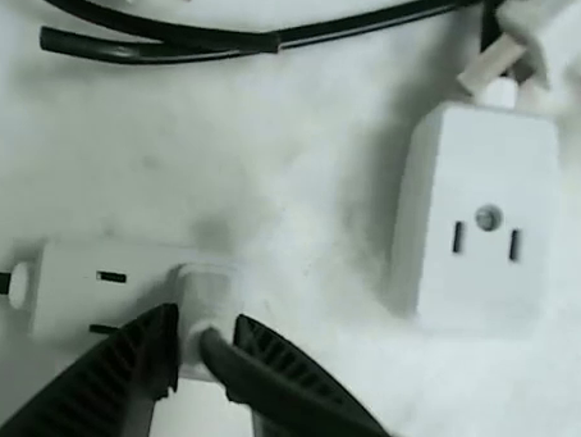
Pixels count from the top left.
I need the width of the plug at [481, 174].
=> About 3.4 cm
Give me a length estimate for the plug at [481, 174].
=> About 5.1 cm
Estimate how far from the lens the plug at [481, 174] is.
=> About 13.2 cm
